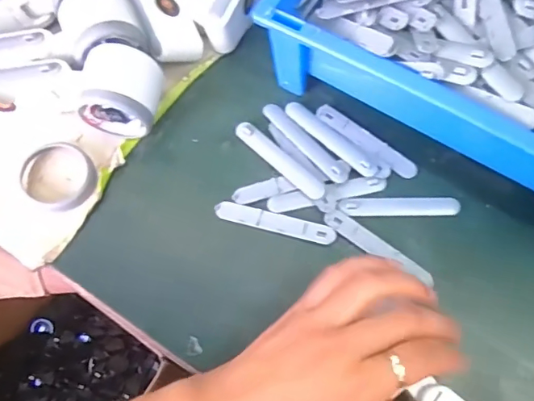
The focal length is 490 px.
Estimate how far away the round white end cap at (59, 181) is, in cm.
40.0
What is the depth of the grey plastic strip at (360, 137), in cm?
40.8
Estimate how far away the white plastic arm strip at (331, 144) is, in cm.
40.6
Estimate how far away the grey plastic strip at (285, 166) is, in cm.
40.1
